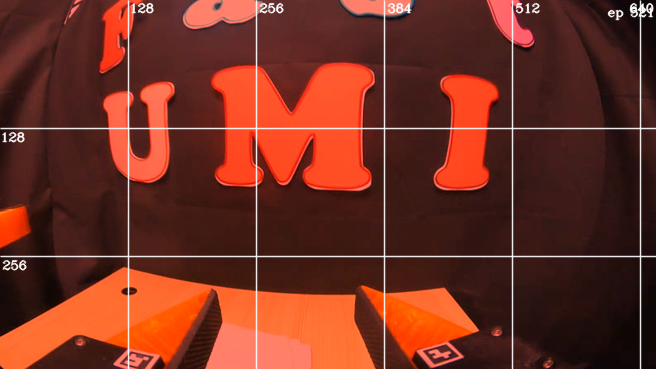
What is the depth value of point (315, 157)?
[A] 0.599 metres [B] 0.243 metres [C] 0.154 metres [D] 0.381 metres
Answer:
[A] 0.599 metres
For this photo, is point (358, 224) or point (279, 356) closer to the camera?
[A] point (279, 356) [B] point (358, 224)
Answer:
[A] point (279, 356)
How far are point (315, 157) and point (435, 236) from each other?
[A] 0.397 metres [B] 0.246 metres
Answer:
[A] 0.397 metres
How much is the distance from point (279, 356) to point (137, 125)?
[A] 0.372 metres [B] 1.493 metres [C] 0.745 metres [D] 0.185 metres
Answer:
[C] 0.745 metres
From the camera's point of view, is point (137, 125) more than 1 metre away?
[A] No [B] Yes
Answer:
[A] No
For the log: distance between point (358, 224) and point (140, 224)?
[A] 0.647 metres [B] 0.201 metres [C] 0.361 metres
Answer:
[A] 0.647 metres
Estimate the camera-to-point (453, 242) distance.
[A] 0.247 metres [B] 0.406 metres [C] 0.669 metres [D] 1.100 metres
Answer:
[C] 0.669 metres
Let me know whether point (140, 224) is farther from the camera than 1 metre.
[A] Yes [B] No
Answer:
[B] No
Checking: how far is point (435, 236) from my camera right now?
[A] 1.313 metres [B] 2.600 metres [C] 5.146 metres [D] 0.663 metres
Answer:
[D] 0.663 metres
